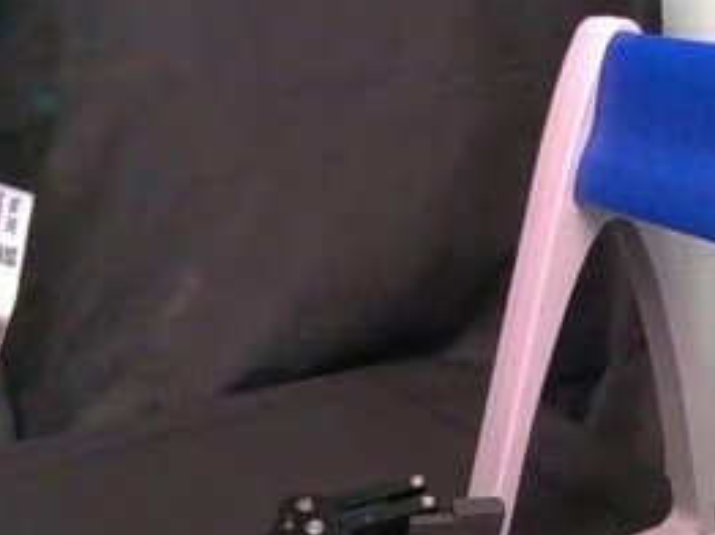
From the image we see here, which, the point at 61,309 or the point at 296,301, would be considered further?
the point at 296,301

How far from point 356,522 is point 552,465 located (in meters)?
0.317

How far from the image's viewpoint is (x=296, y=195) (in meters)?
0.764

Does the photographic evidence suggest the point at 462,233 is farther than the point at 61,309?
Yes

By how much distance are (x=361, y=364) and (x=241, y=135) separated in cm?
19.1

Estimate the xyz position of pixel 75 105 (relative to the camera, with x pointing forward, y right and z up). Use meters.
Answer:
(0.695, -0.163, 0.093)

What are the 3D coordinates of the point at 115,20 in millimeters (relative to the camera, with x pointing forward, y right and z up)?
(691, -137, 142)

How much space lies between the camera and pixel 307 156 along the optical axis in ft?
2.494

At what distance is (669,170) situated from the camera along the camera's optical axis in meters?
0.397

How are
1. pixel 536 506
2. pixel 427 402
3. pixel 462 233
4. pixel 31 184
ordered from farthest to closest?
pixel 462 233 > pixel 427 402 > pixel 31 184 > pixel 536 506

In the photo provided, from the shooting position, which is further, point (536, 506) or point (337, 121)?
point (337, 121)

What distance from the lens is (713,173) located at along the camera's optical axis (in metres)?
0.378

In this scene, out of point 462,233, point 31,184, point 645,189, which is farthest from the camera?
point 462,233

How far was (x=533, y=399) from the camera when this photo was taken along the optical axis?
0.457 metres

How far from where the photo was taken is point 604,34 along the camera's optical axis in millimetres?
434

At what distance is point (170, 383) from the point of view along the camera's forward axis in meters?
0.764

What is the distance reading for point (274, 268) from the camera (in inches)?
30.35

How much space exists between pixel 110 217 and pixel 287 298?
0.431ft

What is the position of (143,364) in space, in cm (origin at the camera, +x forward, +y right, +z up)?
(75.4, -14.0, -6.7)

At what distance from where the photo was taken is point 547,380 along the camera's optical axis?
35.61 inches

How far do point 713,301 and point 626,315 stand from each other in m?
0.126

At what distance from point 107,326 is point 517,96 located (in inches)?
13.05

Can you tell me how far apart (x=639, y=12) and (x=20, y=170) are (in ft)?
1.496
